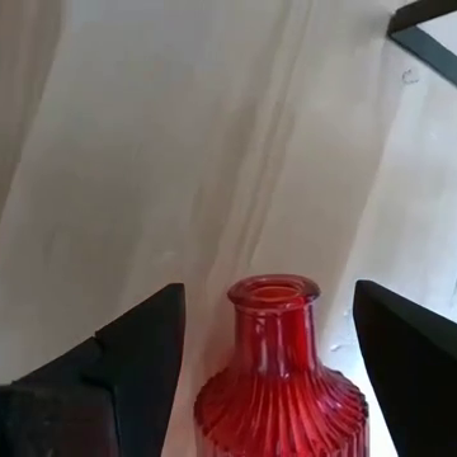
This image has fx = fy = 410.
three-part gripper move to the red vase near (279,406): right by 0.2 centimetres / down by 3.0 centimetres / back by 0.7 centimetres
